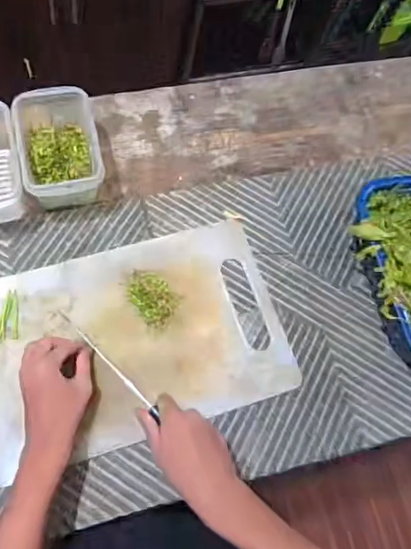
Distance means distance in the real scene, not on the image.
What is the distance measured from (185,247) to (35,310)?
0.221 metres

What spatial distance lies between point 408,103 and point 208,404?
0.624 metres

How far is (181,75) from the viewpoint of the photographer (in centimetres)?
133.1

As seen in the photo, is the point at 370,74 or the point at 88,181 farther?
the point at 370,74

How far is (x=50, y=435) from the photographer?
1.658 feet

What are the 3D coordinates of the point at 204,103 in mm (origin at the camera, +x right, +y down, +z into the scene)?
(-5, -289, 768)

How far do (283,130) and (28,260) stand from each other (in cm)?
45.1

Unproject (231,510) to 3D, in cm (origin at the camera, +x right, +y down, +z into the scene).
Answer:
(2.2, 23.5, 50.9)

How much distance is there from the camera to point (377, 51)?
5.127ft

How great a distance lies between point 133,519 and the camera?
58.0 centimetres

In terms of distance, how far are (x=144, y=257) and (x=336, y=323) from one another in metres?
0.282

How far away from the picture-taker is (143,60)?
126.6 centimetres

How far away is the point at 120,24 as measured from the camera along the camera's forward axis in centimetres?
117.6

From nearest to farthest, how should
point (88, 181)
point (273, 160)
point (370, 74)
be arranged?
point (88, 181) < point (273, 160) < point (370, 74)

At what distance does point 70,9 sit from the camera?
1.099 meters

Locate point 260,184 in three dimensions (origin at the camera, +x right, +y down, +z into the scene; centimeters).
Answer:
(8.1, -14.3, 73.4)

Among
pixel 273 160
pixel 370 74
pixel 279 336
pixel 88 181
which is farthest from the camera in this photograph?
pixel 370 74

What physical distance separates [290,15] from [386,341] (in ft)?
3.254

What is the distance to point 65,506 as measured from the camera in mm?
556

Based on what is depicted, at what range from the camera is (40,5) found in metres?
1.072

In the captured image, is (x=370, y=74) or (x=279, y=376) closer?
(x=279, y=376)

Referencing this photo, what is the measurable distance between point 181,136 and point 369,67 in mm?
385

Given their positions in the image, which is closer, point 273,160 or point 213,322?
point 213,322
